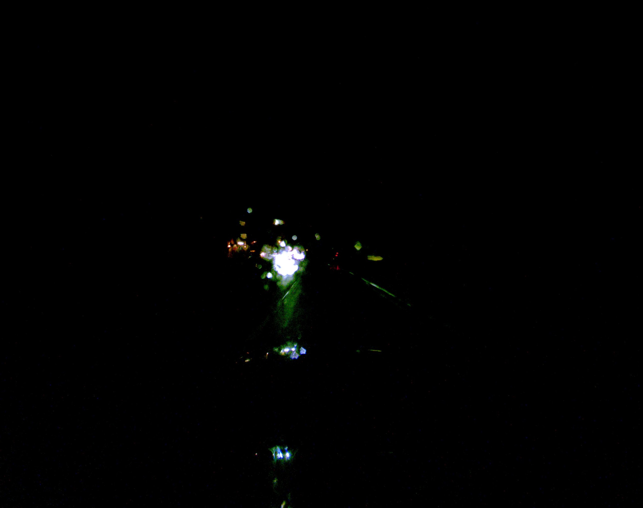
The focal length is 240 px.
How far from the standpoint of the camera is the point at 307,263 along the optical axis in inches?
3047

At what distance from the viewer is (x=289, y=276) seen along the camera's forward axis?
17403 mm

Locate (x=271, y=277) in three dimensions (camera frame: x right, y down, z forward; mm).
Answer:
(-3840, 1705, 16771)

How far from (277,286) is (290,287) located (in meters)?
0.65

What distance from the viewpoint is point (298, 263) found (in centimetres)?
7704

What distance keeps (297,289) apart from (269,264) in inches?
904

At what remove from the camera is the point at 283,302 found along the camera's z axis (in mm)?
7737

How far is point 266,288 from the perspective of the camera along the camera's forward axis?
11.2m

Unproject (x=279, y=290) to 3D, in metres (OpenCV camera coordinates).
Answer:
(-1.96, 1.61, 10.25)

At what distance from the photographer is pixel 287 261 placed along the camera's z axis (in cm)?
6027

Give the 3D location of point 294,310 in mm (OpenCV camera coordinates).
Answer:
(-906, 1663, 6958)

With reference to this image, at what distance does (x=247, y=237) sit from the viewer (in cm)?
6905

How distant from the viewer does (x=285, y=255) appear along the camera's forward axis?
60.5 metres

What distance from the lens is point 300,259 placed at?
253 feet
